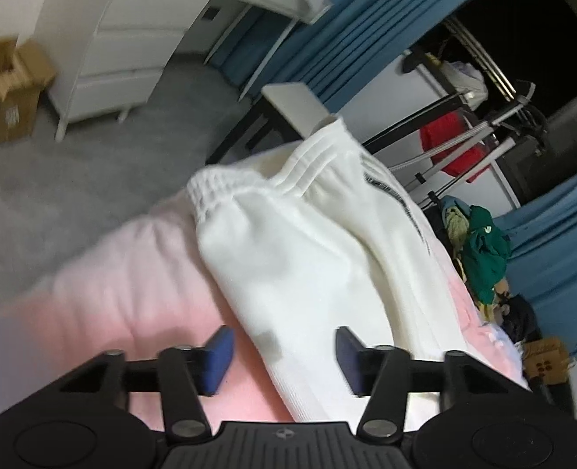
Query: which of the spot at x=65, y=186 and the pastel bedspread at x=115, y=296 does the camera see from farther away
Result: the spot at x=65, y=186
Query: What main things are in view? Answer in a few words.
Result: White garment, pink bedding, black gripper, blue curtain, white furniture, grey floor, cardboard box
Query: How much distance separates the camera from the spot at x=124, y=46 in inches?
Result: 30 inches
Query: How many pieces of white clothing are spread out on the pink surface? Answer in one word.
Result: One
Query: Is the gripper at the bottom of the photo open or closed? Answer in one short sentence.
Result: The gripper is open.
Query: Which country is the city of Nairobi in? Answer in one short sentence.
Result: Nairobi is in Kenya.
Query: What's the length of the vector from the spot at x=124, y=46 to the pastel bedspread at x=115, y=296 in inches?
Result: 36 inches
